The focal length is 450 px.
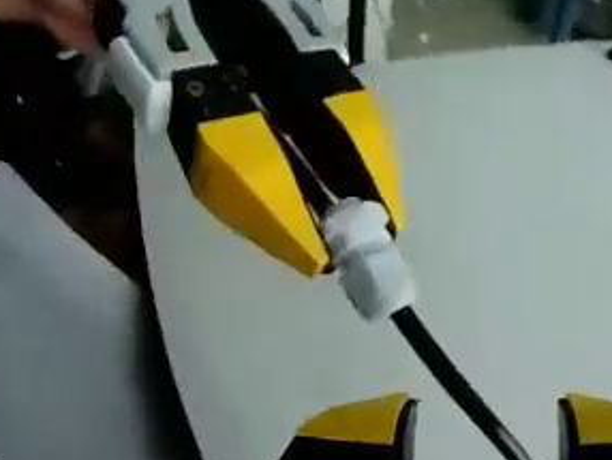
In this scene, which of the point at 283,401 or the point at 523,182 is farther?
the point at 523,182

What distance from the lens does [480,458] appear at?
265 millimetres

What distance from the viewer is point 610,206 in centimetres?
42.9

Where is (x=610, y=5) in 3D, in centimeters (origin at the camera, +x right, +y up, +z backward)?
(189.1, 148.6, -218.3)

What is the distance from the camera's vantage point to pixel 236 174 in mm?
124

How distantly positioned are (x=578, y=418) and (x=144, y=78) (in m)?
0.147

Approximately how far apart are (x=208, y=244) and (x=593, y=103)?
61.9 centimetres

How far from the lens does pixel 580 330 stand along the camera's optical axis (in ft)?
1.064

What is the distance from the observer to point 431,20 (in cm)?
292.7

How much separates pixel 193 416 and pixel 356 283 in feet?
0.795

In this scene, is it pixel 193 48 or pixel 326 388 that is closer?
pixel 193 48

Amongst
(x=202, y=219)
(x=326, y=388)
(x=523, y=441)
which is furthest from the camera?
(x=202, y=219)

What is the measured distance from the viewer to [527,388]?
0.297m

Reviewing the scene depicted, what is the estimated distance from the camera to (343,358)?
13.18 inches

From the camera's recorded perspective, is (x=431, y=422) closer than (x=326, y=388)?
Yes

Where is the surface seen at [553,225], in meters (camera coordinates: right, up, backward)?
(0.251, 0.001, -0.416)

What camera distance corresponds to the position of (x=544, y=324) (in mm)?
335

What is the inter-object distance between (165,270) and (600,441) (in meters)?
0.386

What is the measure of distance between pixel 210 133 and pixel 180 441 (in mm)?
267

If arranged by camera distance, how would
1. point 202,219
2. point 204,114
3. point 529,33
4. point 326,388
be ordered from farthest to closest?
point 529,33, point 202,219, point 326,388, point 204,114

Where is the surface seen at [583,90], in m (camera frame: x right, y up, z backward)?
(0.461, 0.238, -0.638)

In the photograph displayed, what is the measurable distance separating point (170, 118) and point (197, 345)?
249mm

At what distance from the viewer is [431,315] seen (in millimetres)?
355
